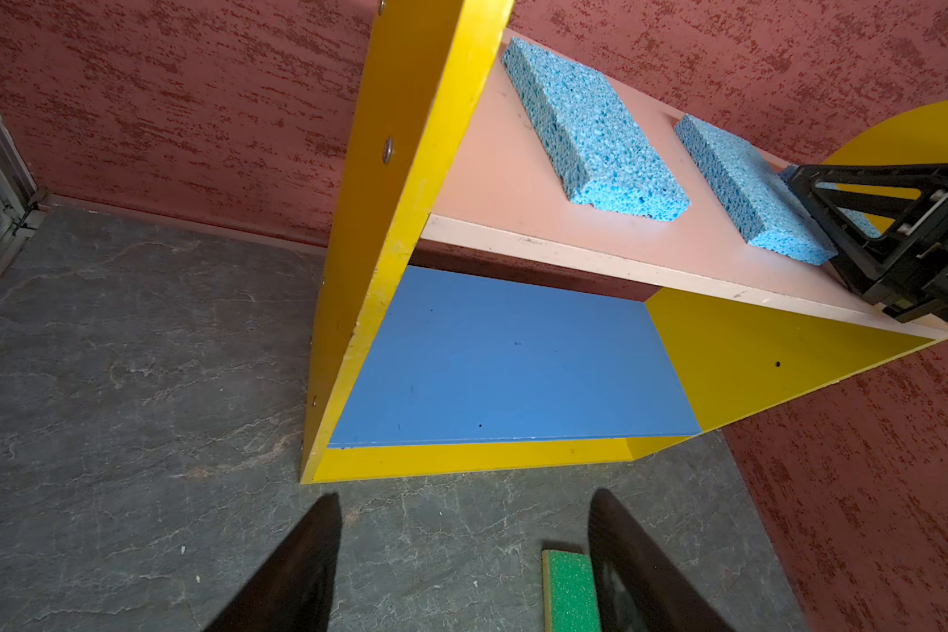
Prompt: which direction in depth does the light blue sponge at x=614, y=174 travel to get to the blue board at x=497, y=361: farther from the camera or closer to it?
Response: farther

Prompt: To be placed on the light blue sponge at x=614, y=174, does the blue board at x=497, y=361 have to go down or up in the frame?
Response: up

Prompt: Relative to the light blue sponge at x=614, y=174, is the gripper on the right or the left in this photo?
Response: left

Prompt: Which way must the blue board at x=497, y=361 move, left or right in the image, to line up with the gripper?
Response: left

